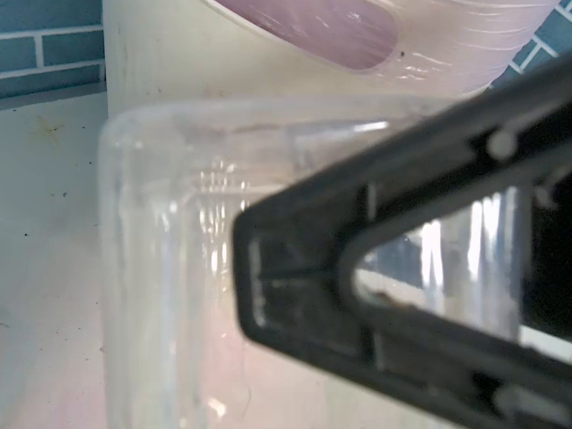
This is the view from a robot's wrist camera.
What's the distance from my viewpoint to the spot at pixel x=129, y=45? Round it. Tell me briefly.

Depth: 23 cm.

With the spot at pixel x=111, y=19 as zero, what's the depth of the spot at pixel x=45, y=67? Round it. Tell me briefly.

Approximately 21 cm.

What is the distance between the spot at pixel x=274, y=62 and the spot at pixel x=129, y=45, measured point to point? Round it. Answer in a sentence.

I'd say 9 cm.

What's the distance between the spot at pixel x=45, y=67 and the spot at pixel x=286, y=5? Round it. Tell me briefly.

Approximately 38 cm.

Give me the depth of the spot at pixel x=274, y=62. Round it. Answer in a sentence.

The spot at pixel x=274, y=62 sits about 18 cm away.

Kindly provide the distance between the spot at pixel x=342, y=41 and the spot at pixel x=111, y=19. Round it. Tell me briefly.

roughly 14 cm

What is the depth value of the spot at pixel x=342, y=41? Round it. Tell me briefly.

Depth: 17 cm.

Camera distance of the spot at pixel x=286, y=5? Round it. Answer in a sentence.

It's about 16 cm away.

